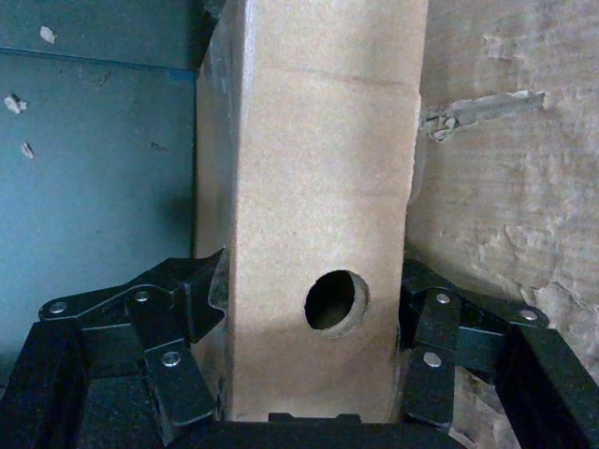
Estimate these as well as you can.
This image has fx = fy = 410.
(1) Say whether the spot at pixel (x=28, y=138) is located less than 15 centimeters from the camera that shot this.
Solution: No.
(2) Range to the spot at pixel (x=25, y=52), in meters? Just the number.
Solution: 0.19
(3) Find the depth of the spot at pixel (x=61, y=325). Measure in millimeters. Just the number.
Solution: 96
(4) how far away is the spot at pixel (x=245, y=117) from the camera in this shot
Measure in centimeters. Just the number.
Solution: 10
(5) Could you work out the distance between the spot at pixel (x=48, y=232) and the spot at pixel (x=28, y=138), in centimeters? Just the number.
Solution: 5
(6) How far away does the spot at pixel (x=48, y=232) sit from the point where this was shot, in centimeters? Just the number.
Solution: 21
